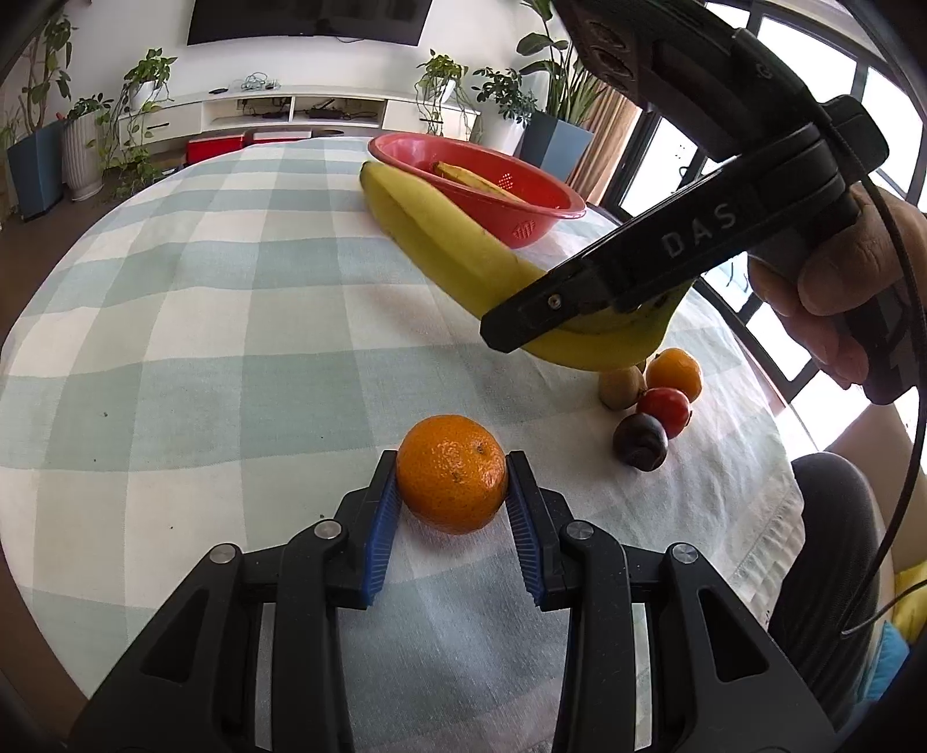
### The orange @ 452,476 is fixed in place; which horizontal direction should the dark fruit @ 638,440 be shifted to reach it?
left

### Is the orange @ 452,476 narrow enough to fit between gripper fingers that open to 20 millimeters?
nope

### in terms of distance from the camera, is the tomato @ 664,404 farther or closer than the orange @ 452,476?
farther

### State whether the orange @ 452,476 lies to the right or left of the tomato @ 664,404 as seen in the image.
left

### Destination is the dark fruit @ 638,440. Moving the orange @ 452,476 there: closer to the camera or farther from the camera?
farther

